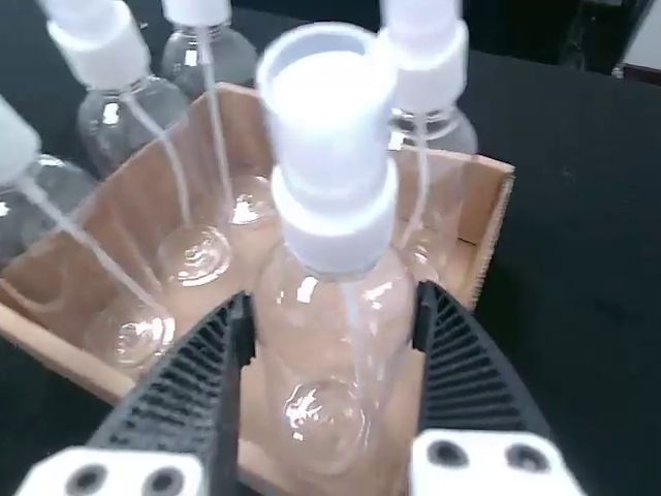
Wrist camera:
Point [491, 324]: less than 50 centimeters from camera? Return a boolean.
True
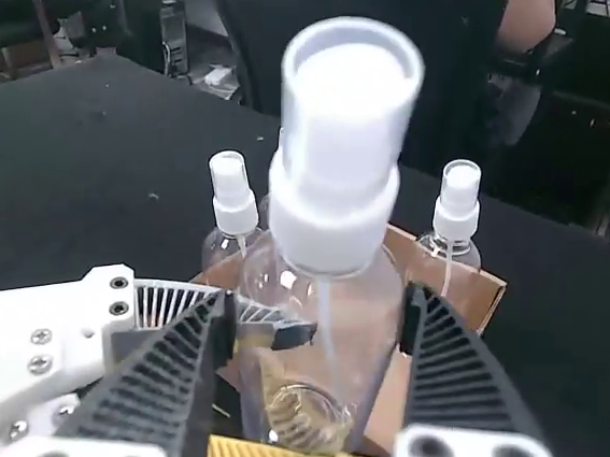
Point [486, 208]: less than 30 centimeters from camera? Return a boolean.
False
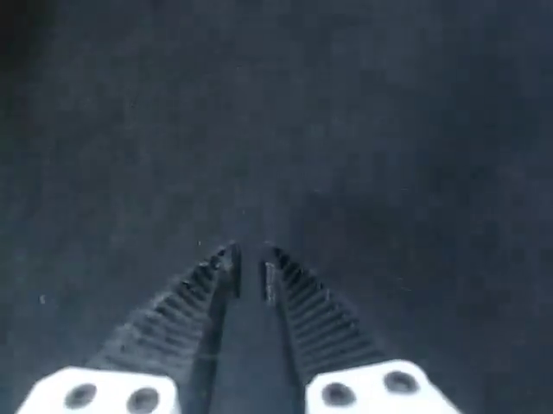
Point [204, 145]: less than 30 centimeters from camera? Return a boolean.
True
